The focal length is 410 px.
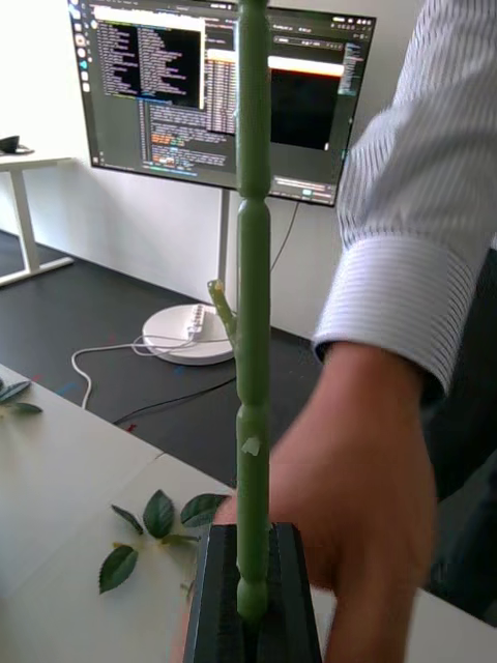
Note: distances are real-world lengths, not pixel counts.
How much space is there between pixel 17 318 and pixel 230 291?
117.1cm

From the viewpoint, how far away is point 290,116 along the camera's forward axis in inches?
60.31

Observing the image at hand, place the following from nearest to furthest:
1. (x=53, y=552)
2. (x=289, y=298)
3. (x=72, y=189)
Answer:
(x=53, y=552) → (x=289, y=298) → (x=72, y=189)

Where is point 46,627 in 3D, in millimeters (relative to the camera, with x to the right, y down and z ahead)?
(-164, 244, 334)

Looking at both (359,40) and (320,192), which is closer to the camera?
(359,40)

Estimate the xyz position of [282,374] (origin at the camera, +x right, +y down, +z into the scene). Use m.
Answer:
(0.186, 0.199, 1.957)

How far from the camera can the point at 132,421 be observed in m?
1.601

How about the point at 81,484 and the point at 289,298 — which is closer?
the point at 81,484

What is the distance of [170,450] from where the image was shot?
1.490m

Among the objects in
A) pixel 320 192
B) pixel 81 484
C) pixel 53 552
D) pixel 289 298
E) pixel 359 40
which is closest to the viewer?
pixel 53 552

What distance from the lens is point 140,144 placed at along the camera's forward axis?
5.696 ft

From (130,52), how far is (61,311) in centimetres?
135.6

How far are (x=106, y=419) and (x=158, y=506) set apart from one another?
1265 mm

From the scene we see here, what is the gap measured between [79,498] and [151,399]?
130.0 cm

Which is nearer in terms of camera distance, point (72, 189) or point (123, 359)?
point (123, 359)

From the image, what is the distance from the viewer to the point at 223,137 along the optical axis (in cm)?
164.1

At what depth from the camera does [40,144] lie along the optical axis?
253.3 centimetres

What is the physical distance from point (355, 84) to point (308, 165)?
0.321 meters

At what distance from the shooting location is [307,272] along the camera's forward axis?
2055mm

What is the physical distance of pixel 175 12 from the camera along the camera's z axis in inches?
55.57

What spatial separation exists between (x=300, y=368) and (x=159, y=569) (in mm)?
1673

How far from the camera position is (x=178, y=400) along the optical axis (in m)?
1.724

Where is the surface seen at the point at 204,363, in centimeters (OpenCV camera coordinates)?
(-18.6, 14.4, 195.2)
